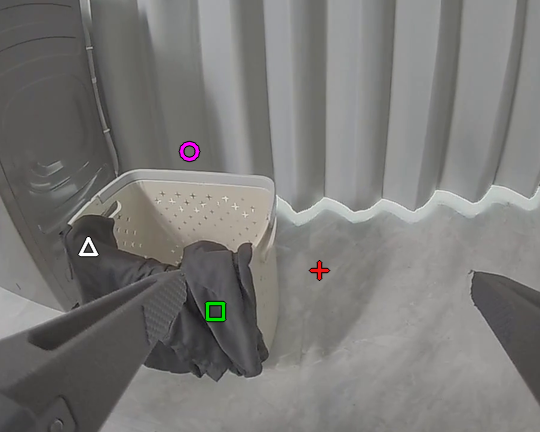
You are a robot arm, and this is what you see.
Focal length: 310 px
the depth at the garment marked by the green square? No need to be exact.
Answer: Close to 0.48 meters.
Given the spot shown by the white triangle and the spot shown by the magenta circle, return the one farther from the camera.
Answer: Farther: the spot shown by the magenta circle
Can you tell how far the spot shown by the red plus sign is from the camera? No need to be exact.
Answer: Estimated at 0.92 meters.
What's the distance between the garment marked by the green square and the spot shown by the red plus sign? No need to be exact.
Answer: I get 0.49 meters.
